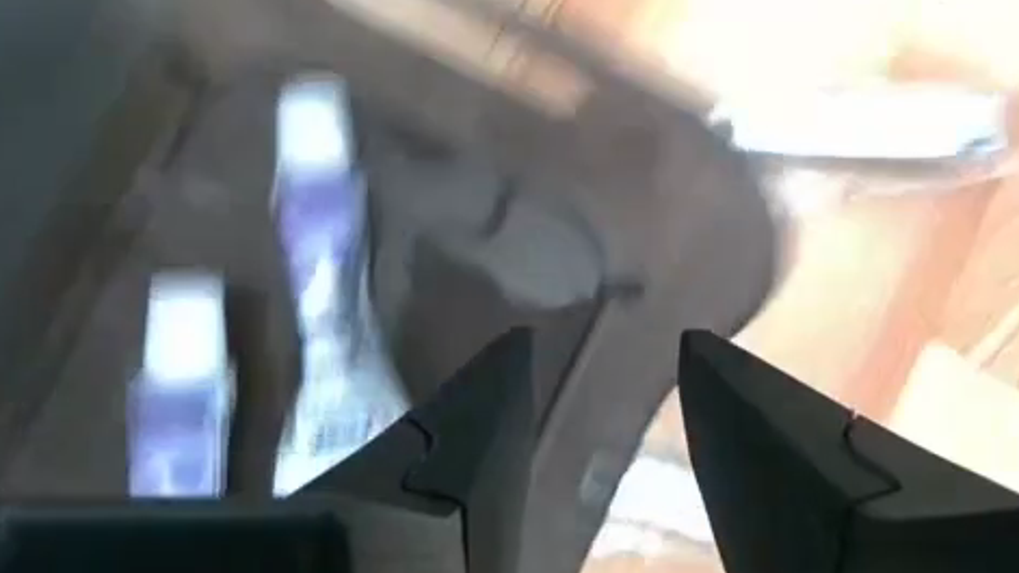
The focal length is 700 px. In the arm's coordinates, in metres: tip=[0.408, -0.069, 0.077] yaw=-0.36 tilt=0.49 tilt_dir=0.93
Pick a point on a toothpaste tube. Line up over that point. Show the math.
Toothpaste tube: pixel (182, 388)
Going straight down, the gripper lands at: (543, 352)
Error right in the picture ≈ -0.086 m
Error up in the picture ≈ -0.007 m
Picture right, in the arm's axes = (cos(yaw), sin(yaw)) = (cos(-0.36), sin(-0.36)) = (0.936, -0.352)
Picture up, in the arm's axes = (-sin(yaw), cos(yaw)) = (0.352, 0.936)
Move = error right × picture right + error up × picture up = -0.086 × (0.936, -0.352) + (-0.007) × (0.352, 0.936) = (-0.083, 0.024) m
Goal = tip + move = (0.408, -0.069) + (-0.083, 0.024) = (0.325, -0.045) m
Length of the move = √((-0.083)² + 0.024²) = 0.086 m
Lined up before moving (within 0.02 m)? 0.086 ≥ 0.02, so no
